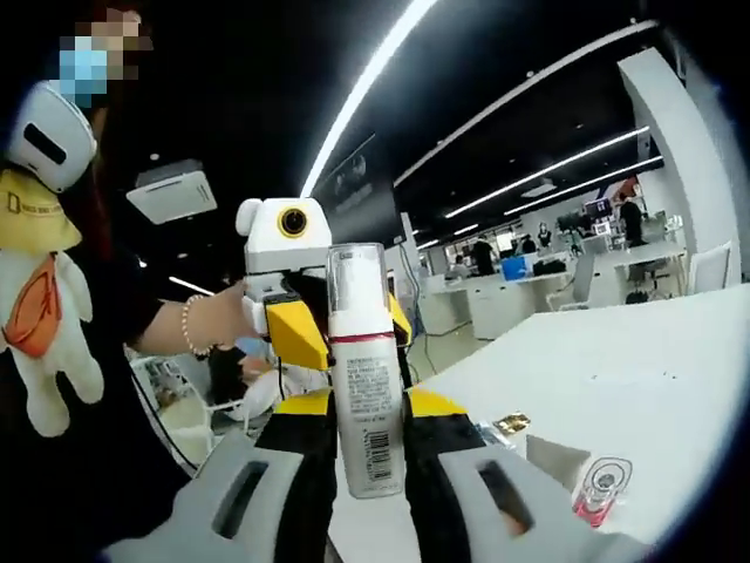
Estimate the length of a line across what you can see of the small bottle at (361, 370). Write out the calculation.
Physical size: about 3.0 cm
Edges: (331, 374), (399, 366)
Apparent size = sqrt((399 - 331)^2 + (374 - 366)^2) = 68 px
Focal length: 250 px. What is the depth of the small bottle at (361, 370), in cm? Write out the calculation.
Distance = focal length * physical size / apparent size = 250 * 3.0 / 68 = 11.0 cm
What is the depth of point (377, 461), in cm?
8.4
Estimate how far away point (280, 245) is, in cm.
19.7
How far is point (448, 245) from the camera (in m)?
5.71
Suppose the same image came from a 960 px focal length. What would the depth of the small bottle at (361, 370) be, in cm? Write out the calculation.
Distance = focal length * physical size / apparent size = 960 * 3.0 / 68 = 42.4 cm
